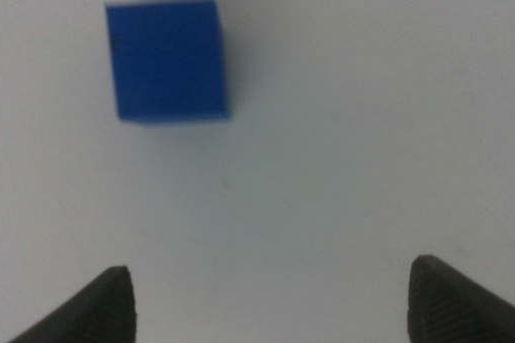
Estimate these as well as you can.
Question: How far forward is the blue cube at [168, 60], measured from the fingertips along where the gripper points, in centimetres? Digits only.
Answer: 11.0

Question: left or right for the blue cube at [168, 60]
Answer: left

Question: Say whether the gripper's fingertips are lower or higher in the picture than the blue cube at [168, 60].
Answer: lower

